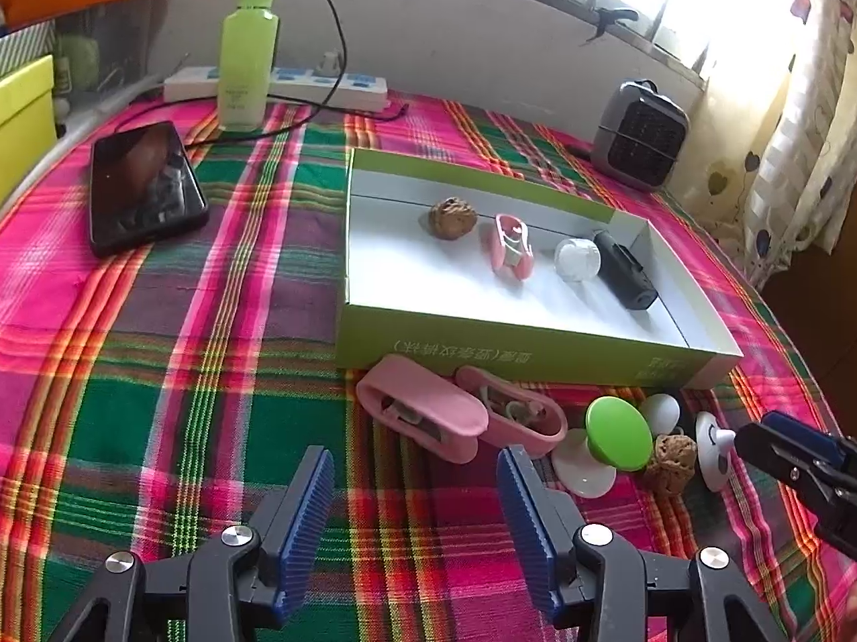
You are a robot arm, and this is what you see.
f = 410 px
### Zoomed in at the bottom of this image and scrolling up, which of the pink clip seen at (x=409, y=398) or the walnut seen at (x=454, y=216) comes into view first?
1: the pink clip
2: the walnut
1: the pink clip

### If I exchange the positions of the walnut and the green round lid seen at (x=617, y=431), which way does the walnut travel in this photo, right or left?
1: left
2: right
2: right

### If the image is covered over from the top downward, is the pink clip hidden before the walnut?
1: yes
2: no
2: no

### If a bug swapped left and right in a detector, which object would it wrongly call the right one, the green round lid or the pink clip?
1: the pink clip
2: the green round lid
1: the pink clip

